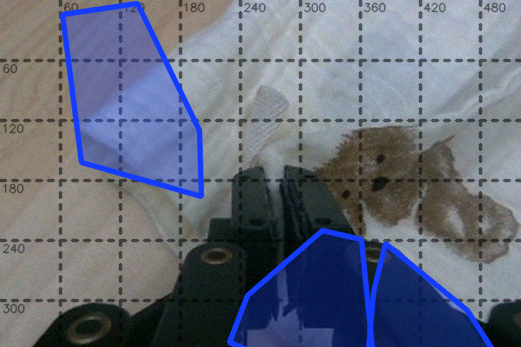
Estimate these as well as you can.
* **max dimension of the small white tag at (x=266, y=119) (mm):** 24
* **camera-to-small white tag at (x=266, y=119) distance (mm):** 117
